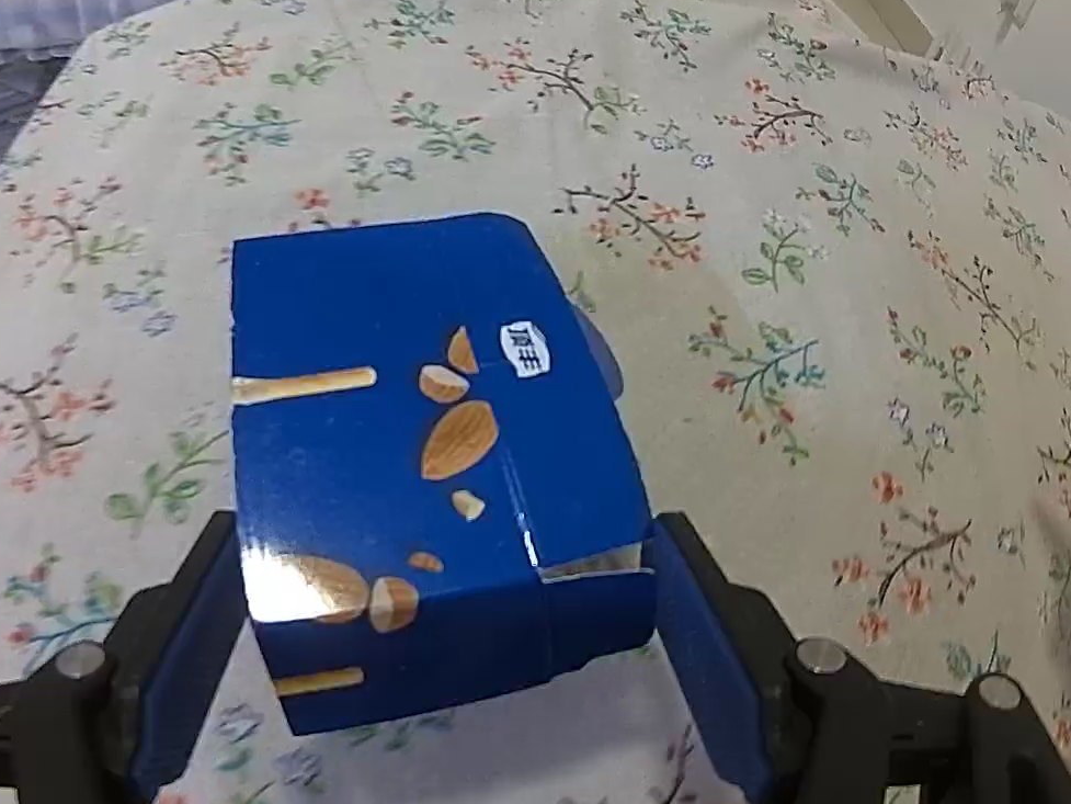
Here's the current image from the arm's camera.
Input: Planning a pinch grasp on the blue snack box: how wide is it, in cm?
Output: I'd estimate 6.9 cm.
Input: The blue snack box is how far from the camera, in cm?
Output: Maybe 11.1 cm.
